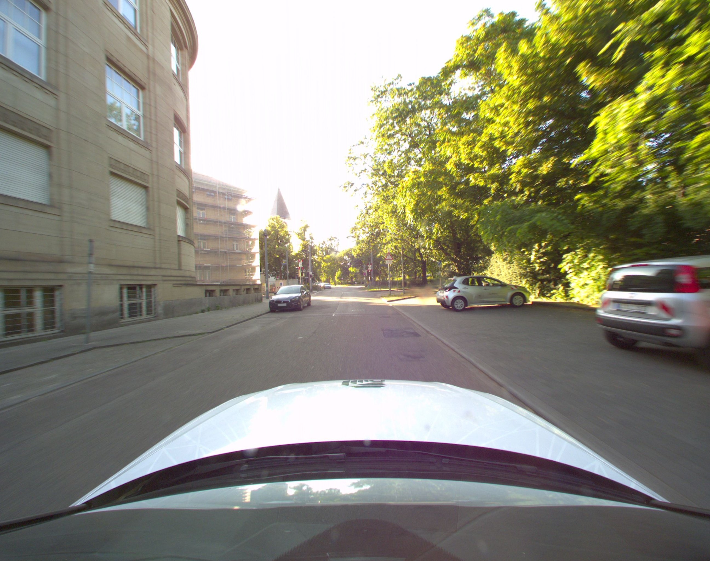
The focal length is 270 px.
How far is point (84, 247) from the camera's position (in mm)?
8716

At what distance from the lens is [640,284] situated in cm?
423

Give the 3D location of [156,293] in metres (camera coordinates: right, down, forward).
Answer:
(-8.77, 0.63, 11.44)

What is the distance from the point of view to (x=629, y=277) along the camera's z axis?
4674 mm

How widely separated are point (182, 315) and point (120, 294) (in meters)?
3.19

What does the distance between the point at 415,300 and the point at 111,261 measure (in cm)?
1554

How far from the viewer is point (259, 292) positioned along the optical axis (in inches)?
840

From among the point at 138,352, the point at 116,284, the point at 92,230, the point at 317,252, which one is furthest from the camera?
the point at 317,252

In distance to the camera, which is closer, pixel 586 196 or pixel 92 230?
pixel 586 196

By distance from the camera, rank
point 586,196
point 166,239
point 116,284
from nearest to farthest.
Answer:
1. point 586,196
2. point 116,284
3. point 166,239

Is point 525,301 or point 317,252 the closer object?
point 525,301

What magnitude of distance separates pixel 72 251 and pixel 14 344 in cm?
295

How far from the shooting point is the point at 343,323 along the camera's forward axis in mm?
9571

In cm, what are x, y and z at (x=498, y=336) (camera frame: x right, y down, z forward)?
(334, 137, 638)

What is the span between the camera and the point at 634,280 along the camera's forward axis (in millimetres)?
4389

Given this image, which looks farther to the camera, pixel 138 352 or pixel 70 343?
pixel 70 343

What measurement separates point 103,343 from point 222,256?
3289 cm

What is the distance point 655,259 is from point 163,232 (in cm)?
1568

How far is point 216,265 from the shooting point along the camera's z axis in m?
35.3

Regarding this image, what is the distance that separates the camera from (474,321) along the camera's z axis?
852 centimetres

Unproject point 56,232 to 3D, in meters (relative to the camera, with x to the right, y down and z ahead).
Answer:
(-9.25, -1.40, 8.09)

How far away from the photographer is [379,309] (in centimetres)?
1406

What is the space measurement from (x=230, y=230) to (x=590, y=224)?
39.3m
